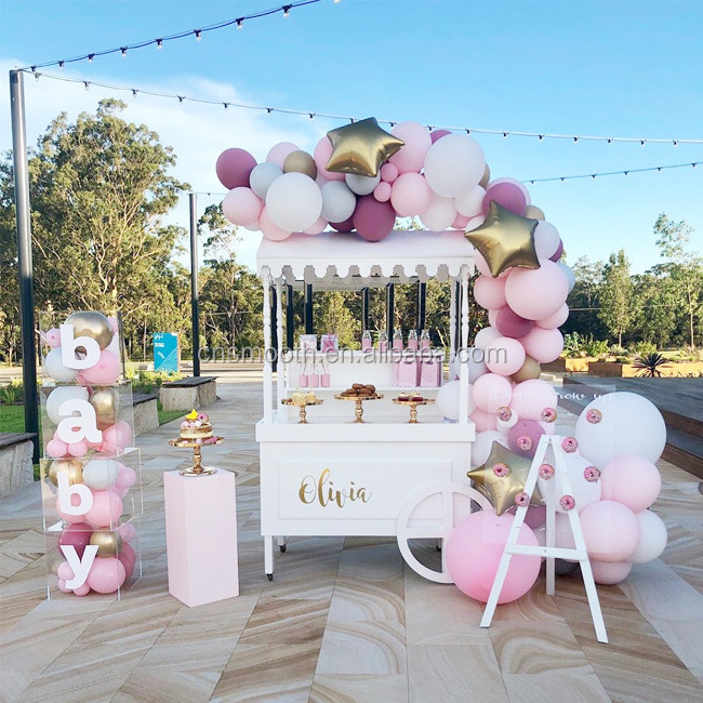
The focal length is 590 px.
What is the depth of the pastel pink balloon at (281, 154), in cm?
322.1
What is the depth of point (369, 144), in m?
2.875
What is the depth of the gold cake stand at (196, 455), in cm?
295.1
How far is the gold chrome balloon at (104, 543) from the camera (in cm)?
298.0
